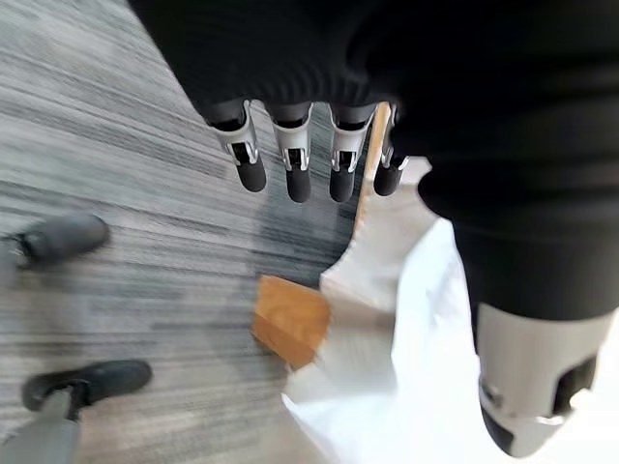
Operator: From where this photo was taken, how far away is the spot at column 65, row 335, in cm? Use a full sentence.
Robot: The image puts the spot at column 65, row 335 at a depth of 50.4 cm.
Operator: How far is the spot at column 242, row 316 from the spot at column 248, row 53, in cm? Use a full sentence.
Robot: The estimated distance from the spot at column 248, row 53 to the spot at column 242, row 316 is 65.9 cm.
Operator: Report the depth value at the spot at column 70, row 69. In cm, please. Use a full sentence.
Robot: From the lens, the spot at column 70, row 69 is about 46.7 cm away.
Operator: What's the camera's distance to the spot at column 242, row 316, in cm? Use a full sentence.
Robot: The range from the camera to the spot at column 242, row 316 is 67.5 cm.
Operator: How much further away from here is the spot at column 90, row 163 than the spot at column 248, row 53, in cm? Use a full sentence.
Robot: The depth gap between the spot at column 248, row 53 and the farther spot at column 90, row 163 is 43.3 cm.
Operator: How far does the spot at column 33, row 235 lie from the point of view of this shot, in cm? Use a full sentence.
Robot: Looking through the camera, the spot at column 33, row 235 is about 44.5 cm away.
